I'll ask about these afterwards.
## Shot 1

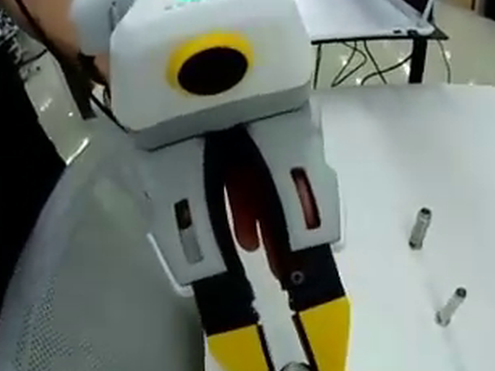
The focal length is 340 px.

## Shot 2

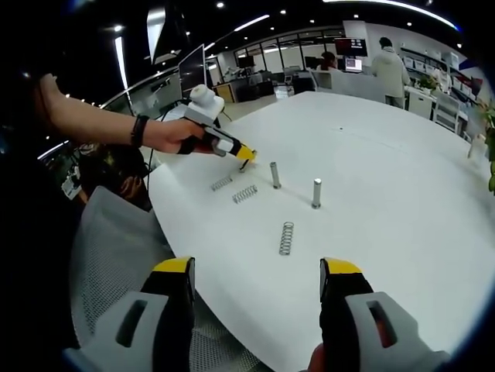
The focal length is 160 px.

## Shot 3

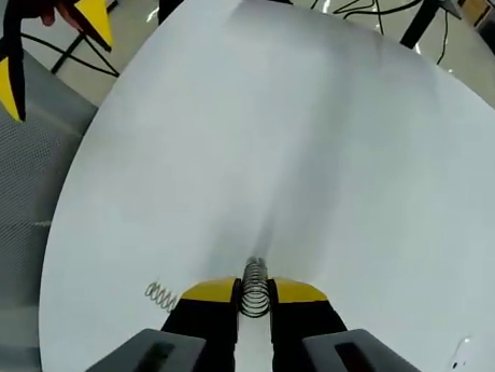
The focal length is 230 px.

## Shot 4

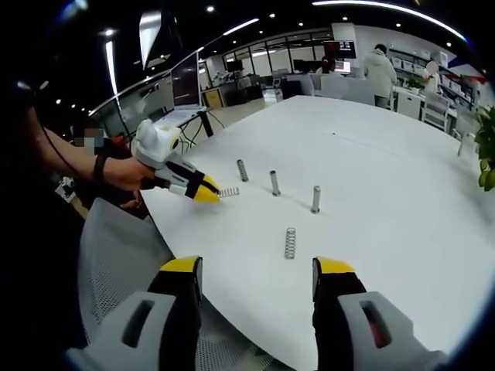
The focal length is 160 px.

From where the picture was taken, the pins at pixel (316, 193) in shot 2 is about 25.3 centimeters away.
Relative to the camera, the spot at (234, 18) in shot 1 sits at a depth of 9.0 centimeters.
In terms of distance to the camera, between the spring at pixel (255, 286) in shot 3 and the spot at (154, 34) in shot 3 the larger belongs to the spot at (154, 34) in shot 3.
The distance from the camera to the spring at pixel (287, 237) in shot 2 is 24.5 centimeters.
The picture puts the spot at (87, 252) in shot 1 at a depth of 29.6 centimeters.
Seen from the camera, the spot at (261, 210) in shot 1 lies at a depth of 15.9 centimeters.
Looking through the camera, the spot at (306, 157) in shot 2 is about 39.4 centimeters away.
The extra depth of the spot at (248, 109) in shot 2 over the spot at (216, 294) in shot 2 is 347.2 centimeters.
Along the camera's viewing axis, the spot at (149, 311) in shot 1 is 33.9 centimeters out.
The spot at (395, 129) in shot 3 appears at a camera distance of 22.7 centimeters.
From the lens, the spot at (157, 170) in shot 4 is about 24.9 centimeters away.
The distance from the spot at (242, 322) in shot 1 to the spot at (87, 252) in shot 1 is 23.0 centimeters.
